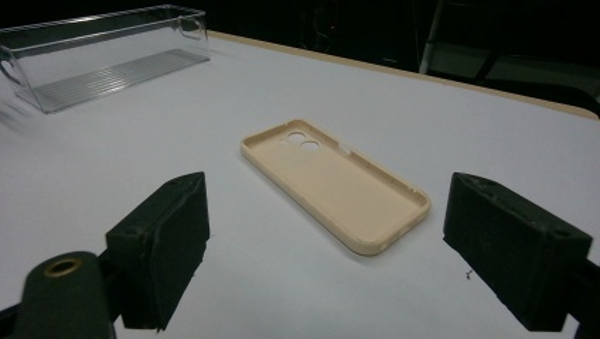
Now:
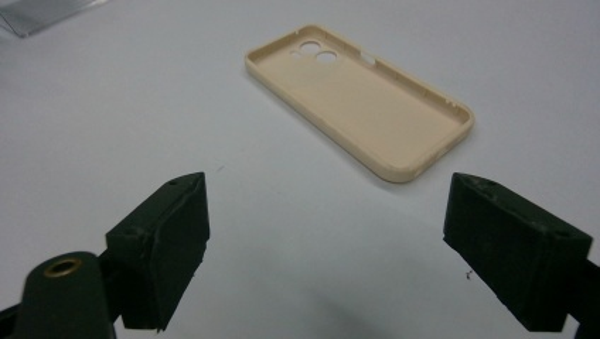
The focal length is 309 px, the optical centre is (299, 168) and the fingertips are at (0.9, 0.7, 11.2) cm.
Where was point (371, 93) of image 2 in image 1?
[346, 178]
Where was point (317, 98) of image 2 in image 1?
[300, 179]
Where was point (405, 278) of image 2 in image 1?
out of view
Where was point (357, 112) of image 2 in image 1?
[334, 193]
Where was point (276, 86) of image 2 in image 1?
[266, 168]
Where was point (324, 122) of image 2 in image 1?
[305, 200]
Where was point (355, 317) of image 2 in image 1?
out of view
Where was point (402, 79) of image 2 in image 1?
[373, 167]
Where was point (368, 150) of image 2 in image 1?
[341, 225]
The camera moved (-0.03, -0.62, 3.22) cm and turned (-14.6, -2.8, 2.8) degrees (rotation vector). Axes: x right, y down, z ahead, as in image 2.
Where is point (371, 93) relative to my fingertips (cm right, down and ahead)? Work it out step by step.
In image 1: (346, 178)
Lens distortion: small
With the camera's turn undone = (346, 178) rotated by (14.6, 2.8, -2.8) degrees = (362, 95)
Parallax in x = 362 − 371 = -9 px, too small to triangulate
Depth by eye ≈ 22.7 cm
Right of the camera = (x − centre x) × depth / focal length = (371 − 299) × 22.7 / 309 = 5.3 cm
Down from the camera = (y − centre y) × depth / focal length = (93 − 168) × 22.7 / 309 = -5.5 cm
Offset = (right, down, depth) − fingertips = (5.3, -5.5, 22.7) − (0.9, 0.7, 11.2) = (4.4, -6.2, 11.5) cm
Between the fingers? no
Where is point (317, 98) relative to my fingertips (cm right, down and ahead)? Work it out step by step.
In image 1: (300, 179)
Lens distortion: small
With the camera's turn undone = (300, 179) rotated by (14.6, 2.8, -2.8) degrees = (314, 99)
Parallax in x = 314 − 317 = -3 px, too small to triangulate
Depth by eye ≈ 22.7 cm
Right of the camera = (x − centre x) × depth / focal length = (317 − 299) × 22.7 / 309 = 1.3 cm
Down from the camera = (y − centre y) × depth / focal length = (98 − 168) × 22.7 / 309 = -5.1 cm
Offset = (right, down, depth) − fingertips = (1.3, -5.1, 22.7) − (0.9, 0.7, 11.2) = (0.4, -5.8, 11.5) cm
Between the fingers? no
